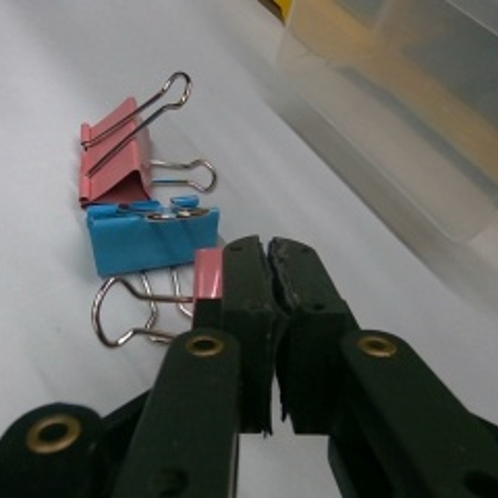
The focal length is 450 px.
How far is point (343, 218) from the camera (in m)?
0.193
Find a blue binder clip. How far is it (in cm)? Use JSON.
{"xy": [146, 235], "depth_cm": 14.5}
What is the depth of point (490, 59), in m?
0.127
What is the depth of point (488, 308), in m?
0.180
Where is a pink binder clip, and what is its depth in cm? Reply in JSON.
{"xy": [117, 181], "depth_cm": 15.9}
